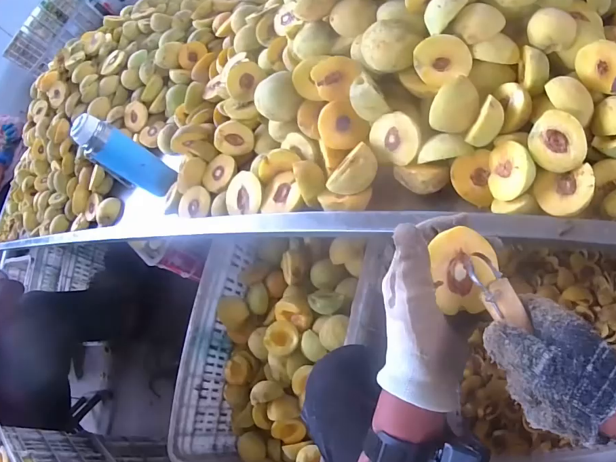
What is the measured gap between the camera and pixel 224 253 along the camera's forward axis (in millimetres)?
841

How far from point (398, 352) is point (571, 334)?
12.5 cm

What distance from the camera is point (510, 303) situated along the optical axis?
255mm

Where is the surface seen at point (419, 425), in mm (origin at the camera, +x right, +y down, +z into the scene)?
(79, 144, 277)

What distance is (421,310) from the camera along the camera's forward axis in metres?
0.271

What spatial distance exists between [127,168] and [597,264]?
32.07 inches

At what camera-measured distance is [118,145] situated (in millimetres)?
676

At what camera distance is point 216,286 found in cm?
81.9

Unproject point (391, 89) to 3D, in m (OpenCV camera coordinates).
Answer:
(0.101, -0.193, 0.533)

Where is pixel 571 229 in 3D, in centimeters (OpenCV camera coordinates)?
(24.8, -1.0, 34.2)

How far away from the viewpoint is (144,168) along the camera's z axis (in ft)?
2.367

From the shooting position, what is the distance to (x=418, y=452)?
27.4 cm

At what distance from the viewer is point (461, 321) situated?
288mm

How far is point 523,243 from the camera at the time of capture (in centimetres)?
65.8
